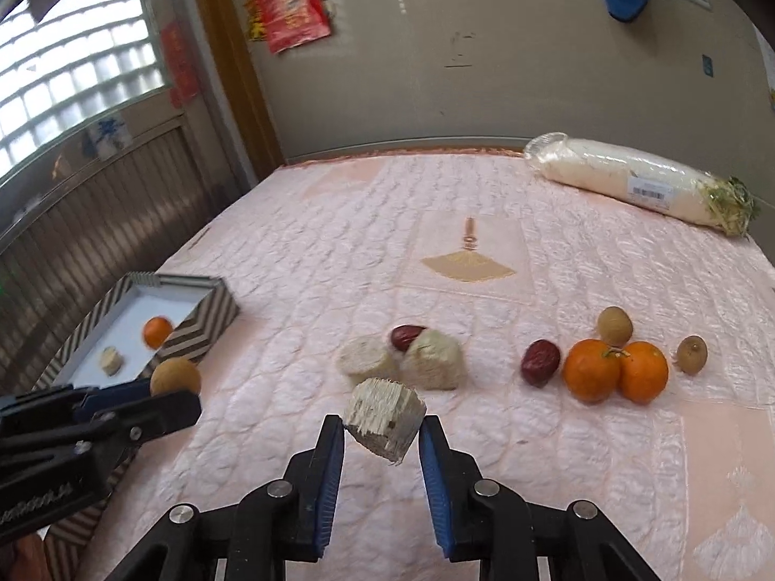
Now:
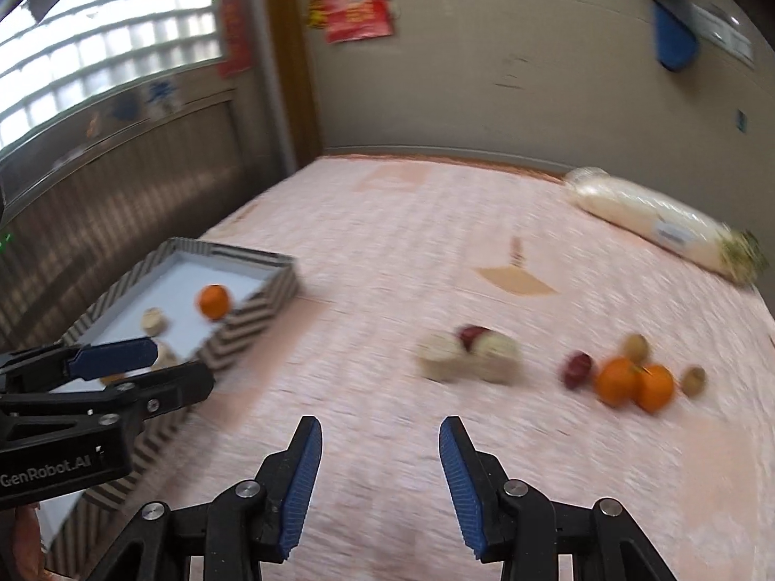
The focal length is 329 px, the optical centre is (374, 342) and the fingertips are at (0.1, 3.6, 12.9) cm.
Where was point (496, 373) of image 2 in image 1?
[436, 379]
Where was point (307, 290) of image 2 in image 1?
[244, 309]
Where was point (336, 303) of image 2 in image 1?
[271, 319]
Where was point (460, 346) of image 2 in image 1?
[391, 352]
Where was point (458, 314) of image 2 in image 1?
[398, 314]
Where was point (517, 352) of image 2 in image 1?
[461, 351]
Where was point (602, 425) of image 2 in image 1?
[576, 427]
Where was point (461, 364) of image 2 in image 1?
[393, 373]
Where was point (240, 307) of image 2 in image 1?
[169, 338]
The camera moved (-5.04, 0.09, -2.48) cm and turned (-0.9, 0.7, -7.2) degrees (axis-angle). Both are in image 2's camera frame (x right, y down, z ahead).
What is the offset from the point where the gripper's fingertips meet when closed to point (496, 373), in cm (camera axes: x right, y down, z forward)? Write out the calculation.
Match in image 1: (436, 379)
Lens distortion: too large to triangulate
Depth by eye ~ 19.8 cm
Right of the camera ~ 7.8 cm
Down from the camera ~ 2.0 cm
Offset = (right, down, depth) - fingertips = (7.8, 2.0, 19.8) - (0.1, 3.6, 12.9) = (7.7, -1.6, 6.9) cm
Between the fingers? no
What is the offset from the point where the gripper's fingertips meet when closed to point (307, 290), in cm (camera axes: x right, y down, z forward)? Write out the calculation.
Match in image 1: (244, 309)
Lens distortion: too large to triangulate
Depth by eye ~ 29.3 cm
Right of the camera ~ -6.1 cm
Down from the camera ~ -4.8 cm
Offset = (right, down, depth) - fingertips = (-6.1, -4.8, 29.3) - (0.1, 3.6, 12.9) = (-6.2, -8.4, 16.4) cm
Between the fingers? no
